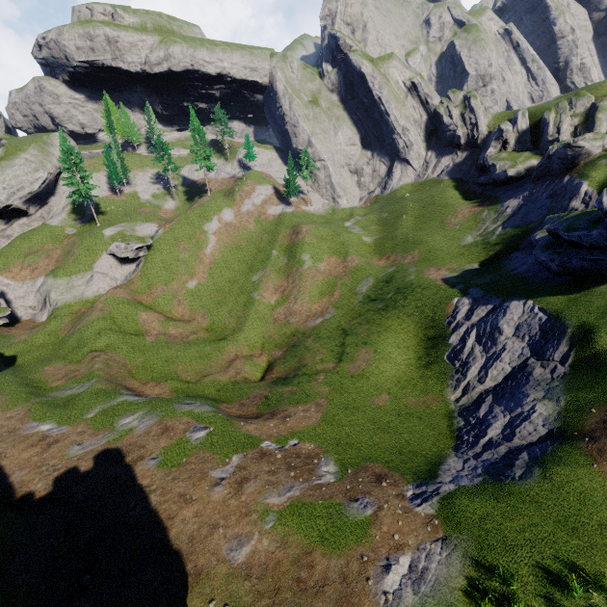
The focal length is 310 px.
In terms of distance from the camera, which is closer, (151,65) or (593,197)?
(593,197)

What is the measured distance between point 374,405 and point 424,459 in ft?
24.1

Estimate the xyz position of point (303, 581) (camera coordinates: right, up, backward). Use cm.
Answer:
(2, -1315, -1453)

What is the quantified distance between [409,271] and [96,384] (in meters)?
41.4

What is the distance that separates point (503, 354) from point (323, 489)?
20.3m

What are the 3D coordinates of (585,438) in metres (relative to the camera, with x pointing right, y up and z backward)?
(16.79, -8.08, -18.45)

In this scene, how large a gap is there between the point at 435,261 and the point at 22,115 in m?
100

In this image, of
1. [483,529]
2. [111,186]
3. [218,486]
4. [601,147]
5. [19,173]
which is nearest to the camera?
[483,529]

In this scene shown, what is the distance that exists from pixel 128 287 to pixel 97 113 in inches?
2210

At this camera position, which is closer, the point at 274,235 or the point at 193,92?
the point at 274,235

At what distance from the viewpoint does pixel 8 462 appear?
22974mm

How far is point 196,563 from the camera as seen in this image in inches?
617

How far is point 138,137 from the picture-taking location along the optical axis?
78449 millimetres

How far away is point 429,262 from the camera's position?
46.5 m

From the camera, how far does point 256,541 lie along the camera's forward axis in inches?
648

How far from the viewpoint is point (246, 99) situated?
7991 cm

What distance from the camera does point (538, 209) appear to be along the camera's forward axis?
1674 inches

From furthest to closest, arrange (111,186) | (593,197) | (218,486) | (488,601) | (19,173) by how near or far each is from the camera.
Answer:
(111,186), (19,173), (593,197), (218,486), (488,601)

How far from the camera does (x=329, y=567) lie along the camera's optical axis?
1488 cm

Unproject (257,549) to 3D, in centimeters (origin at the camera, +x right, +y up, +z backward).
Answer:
(-239, -1288, -1606)

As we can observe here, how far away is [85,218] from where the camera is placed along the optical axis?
62907 mm

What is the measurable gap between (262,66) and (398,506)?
92597 mm

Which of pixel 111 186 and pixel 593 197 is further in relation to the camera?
pixel 111 186
